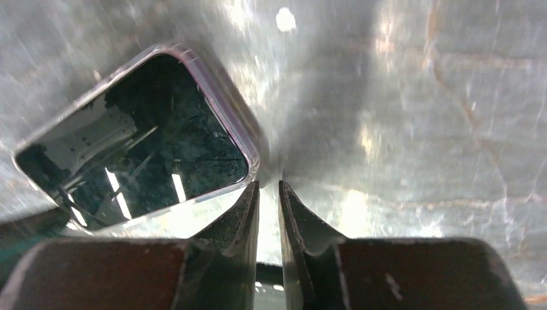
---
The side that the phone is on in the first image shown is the left.
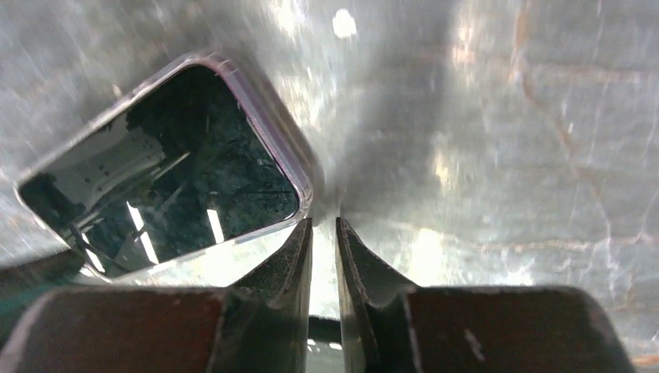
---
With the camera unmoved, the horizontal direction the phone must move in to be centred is right.
